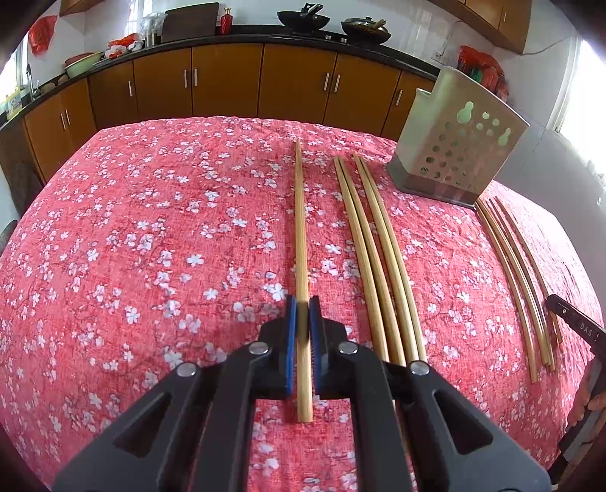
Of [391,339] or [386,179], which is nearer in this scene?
[391,339]

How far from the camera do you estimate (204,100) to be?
1.02m

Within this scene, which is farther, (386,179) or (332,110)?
(332,110)

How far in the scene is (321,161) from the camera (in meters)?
0.24

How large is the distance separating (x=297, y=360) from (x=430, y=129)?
216mm

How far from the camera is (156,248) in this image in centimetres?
14.0

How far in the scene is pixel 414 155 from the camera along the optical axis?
0.659 ft

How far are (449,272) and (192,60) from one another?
137.8 cm

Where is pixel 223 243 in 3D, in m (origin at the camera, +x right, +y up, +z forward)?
(-0.053, 0.003, 0.152)

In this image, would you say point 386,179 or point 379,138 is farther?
point 379,138

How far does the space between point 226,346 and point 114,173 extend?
0.737ft

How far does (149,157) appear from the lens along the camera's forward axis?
205 mm

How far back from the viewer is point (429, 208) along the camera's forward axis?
222 millimetres

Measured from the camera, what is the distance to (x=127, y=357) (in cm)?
9.1

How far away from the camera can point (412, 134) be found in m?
0.20

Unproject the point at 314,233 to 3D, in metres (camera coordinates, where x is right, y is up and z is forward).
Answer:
(0.009, 0.010, 0.171)

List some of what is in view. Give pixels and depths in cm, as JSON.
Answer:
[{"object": "perforated holder", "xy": [455, 140], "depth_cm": 17.6}]

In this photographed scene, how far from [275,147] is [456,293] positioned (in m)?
0.23
